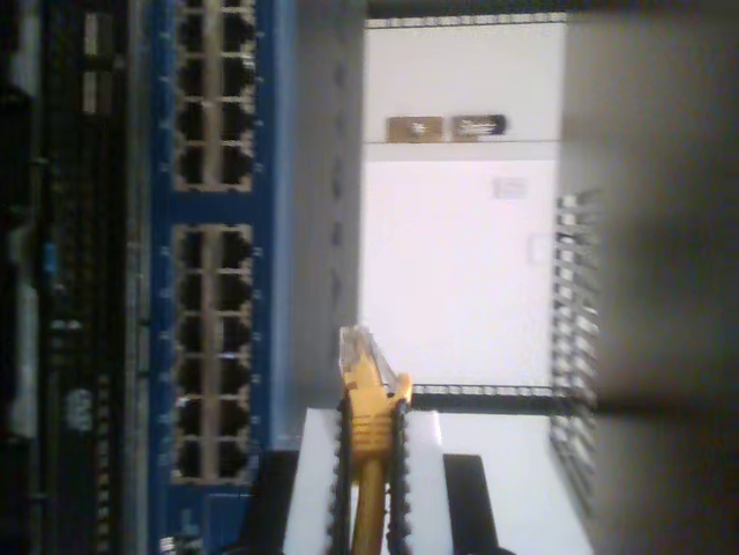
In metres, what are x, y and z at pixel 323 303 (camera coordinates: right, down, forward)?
(-0.025, 0.013, 0.319)

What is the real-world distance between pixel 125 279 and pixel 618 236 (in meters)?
0.283

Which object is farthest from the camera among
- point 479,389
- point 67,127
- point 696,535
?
point 479,389

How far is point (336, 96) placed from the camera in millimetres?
330

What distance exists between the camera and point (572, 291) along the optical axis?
1.802 feet

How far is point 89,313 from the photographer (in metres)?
0.230

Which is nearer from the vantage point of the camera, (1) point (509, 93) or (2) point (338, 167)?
(2) point (338, 167)

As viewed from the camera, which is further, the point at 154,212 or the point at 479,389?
the point at 479,389

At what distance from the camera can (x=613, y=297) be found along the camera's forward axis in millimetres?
412

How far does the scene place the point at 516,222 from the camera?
3.380 metres

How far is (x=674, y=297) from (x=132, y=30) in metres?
0.239

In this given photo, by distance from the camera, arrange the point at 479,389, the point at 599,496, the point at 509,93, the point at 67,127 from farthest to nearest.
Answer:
the point at 509,93 → the point at 479,389 → the point at 599,496 → the point at 67,127

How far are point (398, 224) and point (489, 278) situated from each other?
0.504m

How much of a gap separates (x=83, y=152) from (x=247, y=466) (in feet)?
0.382

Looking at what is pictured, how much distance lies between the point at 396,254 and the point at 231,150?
3.168m

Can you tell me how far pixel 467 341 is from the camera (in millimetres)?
3357

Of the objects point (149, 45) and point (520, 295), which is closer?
point (149, 45)

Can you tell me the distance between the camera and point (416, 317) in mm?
3385

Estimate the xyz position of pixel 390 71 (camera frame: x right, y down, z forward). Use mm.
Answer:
(63, -993, 3438)

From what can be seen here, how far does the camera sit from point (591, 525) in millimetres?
462

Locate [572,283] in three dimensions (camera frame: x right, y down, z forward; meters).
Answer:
(0.151, 0.007, 0.549)

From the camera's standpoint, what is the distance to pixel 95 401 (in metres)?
0.231

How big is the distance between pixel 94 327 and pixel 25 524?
70 millimetres
